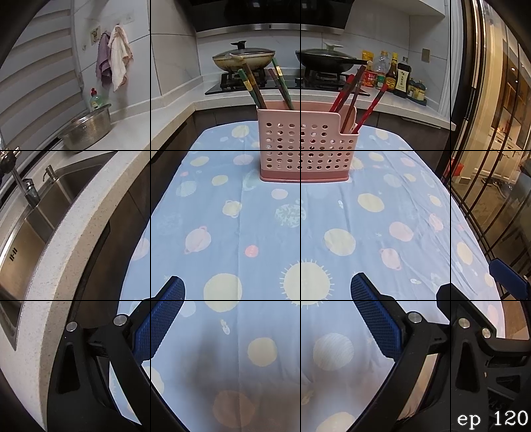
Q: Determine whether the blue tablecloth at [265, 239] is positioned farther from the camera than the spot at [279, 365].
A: yes
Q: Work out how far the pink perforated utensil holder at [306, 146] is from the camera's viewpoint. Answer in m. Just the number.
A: 0.339
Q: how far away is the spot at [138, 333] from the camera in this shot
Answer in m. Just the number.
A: 0.059
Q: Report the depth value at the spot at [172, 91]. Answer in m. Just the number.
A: 0.741
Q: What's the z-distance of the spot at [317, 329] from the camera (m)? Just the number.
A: 0.208
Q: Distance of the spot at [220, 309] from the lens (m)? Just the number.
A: 0.228
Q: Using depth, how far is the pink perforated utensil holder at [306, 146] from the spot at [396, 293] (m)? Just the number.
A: 0.277
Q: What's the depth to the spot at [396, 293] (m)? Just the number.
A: 0.226
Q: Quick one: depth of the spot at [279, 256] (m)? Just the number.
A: 0.280
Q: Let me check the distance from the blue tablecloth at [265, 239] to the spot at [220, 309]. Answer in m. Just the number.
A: 0.122
